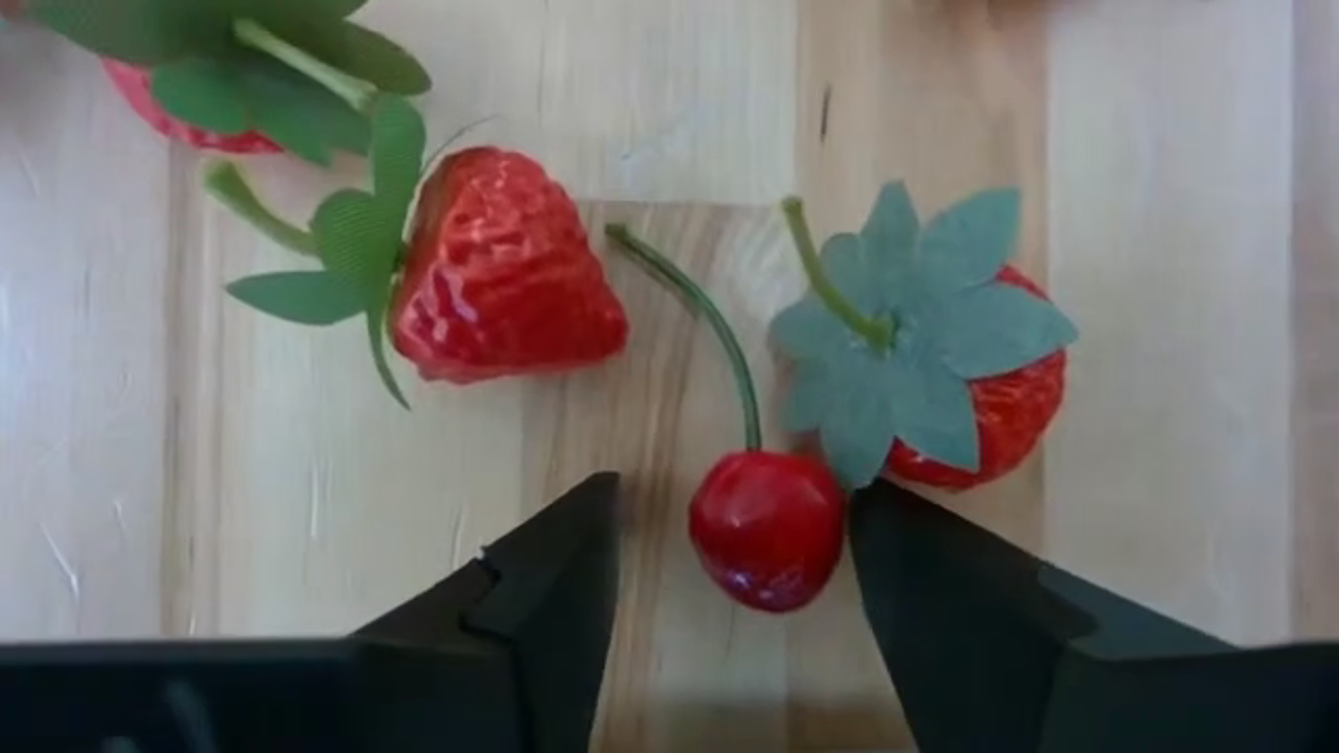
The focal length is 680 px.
<question>Which of the red cherry at [768, 500] or the strawberry at [505, 306] leaves more empty space between itself and the bottom of the image? Return JSON.</question>
<answer>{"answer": "the strawberry"}</answer>
<question>If a gripper meant to grasp the leftmost of the strawberry at [505, 306] or the red cherry at [768, 500] in the image slipped onto the other one, which did it end up grasping? Return JSON.</question>
<answer>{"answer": "the red cherry"}</answer>
<question>Suppose a tracker confused the two and placed the strawberry at [505, 306] at the red cherry at [768, 500]'s location. In the image, is its error toward the right or left? Return JSON.</question>
<answer>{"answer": "right"}</answer>
